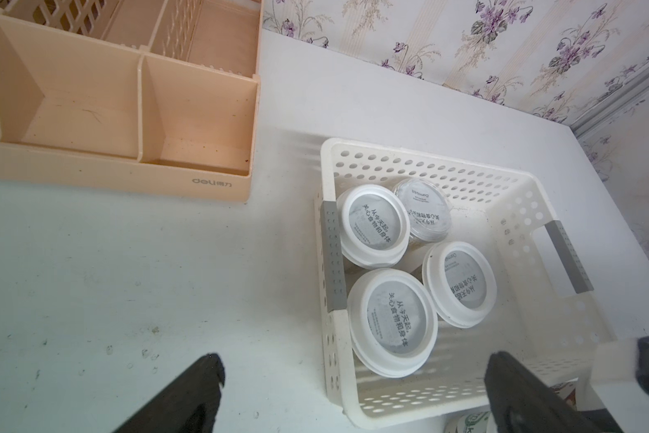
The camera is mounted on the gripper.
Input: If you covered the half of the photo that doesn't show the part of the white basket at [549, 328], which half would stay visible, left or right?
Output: Right
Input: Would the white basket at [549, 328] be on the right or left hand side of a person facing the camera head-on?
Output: Left
